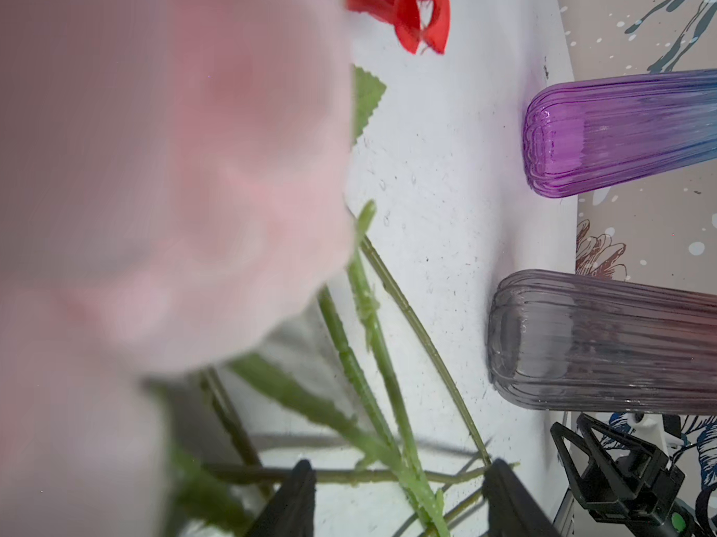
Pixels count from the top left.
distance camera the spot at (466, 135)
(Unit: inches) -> The range from the camera to the spot at (466, 135) is 8.8 inches.
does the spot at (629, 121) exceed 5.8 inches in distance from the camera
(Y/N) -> Y.
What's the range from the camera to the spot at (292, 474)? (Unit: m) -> From where the picture was taken, the spot at (292, 474) is about 0.087 meters away.
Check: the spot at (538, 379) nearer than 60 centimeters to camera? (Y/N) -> Y.
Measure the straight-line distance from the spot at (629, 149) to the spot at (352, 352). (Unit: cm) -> As the crow flies, the spot at (629, 149) to the spot at (352, 352) is 31.9 centimeters.
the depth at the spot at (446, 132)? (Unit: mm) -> From the lens, the spot at (446, 132) is about 201 millimeters away.
